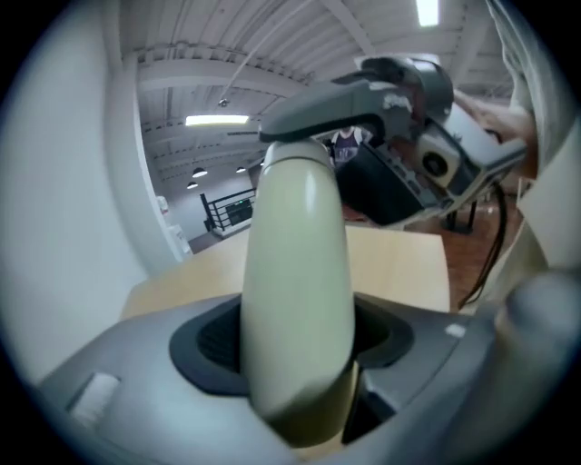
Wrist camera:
Query: distance from camera to the spot at (x=192, y=152) in cm? Round it. Digits only.
Result: 362
Query: Which one is closer up, the spot at (x=186, y=132) or the spot at (x=362, y=231)?
Result: spot at (x=362, y=231)
Query: Find the distance between the spot at (x=183, y=154) and the camera. Measure in cm. Round it. Digits only.
Result: 344
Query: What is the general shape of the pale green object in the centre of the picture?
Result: Tall, rounded and roughly cylindrical
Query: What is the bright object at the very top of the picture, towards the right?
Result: It is a lit ceiling light.
Query: how much farther is the spot at (x=205, y=253) compared to the spot at (x=296, y=263)
Measure in cm. Round it. Digits only.
Result: 63
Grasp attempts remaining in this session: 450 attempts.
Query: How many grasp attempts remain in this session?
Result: There are 450 attempts remaining in this session.
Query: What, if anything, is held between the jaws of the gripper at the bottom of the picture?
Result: The gripper is holding a smooth, pale green, bottle-like object.
